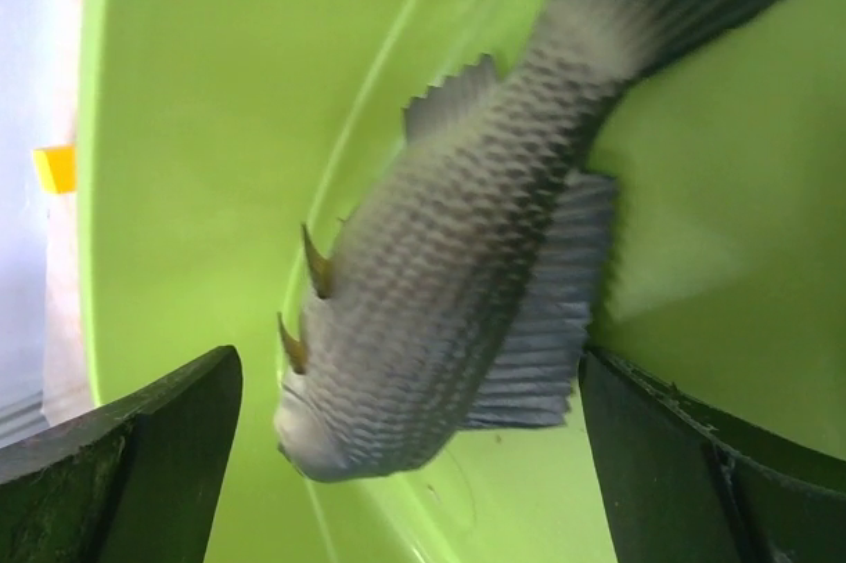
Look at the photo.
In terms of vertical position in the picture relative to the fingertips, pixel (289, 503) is further down.
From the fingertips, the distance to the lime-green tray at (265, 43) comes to 8 centimetres.
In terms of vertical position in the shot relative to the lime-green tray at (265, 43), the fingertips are further down.
